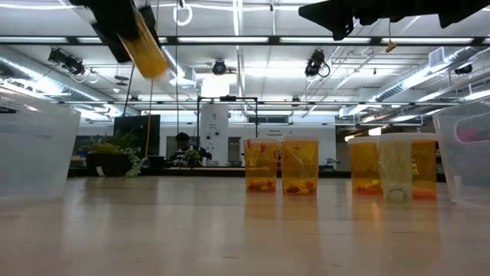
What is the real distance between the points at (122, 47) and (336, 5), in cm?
31.0
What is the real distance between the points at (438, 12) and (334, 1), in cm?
14.4
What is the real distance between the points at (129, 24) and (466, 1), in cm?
41.8
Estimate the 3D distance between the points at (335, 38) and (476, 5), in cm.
18.7
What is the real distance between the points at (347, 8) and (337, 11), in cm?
1.7
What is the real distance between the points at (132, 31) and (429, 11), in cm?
38.6
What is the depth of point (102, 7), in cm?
19.1
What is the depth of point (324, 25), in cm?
37.7
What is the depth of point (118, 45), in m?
0.226
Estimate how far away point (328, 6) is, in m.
0.369
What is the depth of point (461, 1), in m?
0.331
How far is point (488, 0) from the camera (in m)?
0.337
